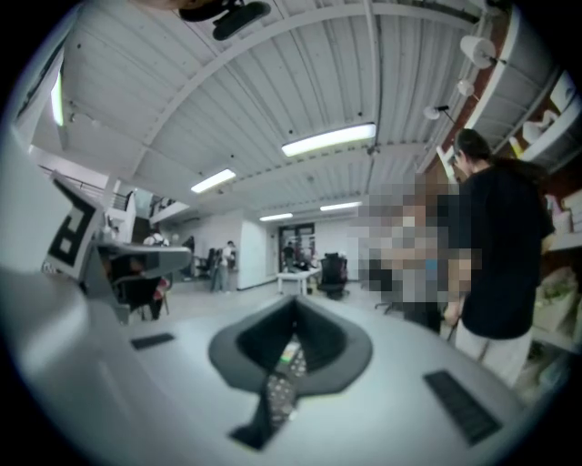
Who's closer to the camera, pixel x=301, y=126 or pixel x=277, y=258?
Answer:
Pixel x=301, y=126 is closest.
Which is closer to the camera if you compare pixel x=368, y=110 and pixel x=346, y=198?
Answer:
Looks like pixel x=368, y=110.
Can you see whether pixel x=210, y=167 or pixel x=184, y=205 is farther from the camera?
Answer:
Pixel x=184, y=205 sits farther back.
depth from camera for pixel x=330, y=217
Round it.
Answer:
Its depth is about 5.7 meters.
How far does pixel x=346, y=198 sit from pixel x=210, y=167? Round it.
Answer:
Straight line: 3.9 meters.
